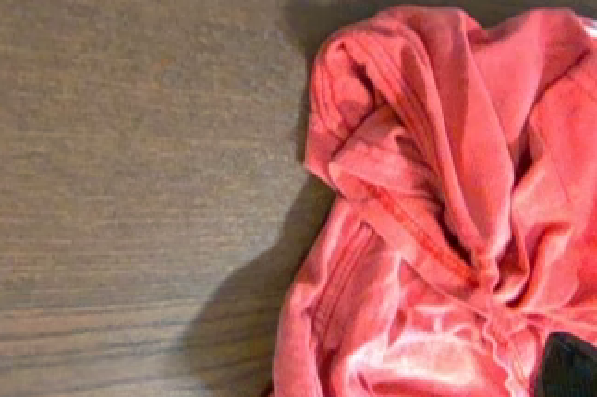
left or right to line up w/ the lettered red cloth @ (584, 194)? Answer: right
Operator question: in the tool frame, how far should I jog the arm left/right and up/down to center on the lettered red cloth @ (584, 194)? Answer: right by 16.0 cm, then down by 6.9 cm
